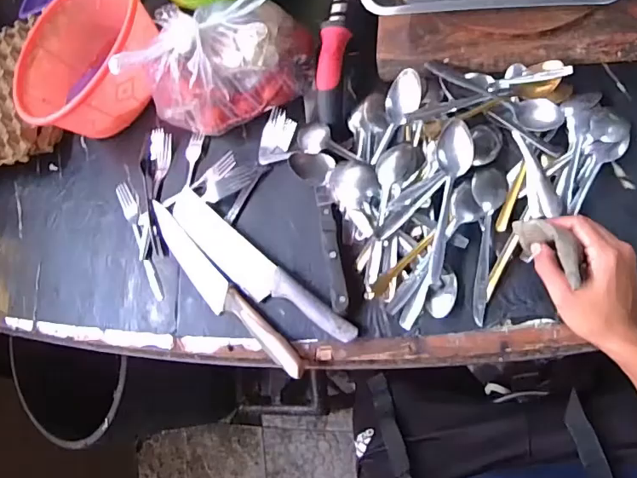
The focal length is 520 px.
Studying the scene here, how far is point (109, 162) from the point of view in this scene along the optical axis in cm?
73.9

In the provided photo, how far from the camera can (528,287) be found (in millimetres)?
488

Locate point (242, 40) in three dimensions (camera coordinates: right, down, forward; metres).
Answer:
(-0.094, -0.219, 0.563)

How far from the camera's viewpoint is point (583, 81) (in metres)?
0.50

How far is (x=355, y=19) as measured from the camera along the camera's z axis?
1.946 ft

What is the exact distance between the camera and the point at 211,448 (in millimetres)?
1521

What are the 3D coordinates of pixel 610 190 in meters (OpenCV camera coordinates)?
(0.298, -0.044, 0.477)

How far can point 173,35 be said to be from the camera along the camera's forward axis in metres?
0.56

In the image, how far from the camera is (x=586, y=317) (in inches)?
16.21

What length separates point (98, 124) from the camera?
68.6 centimetres

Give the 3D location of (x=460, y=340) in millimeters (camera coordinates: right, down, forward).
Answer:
(136, 103, 502)

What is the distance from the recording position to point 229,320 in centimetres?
59.8
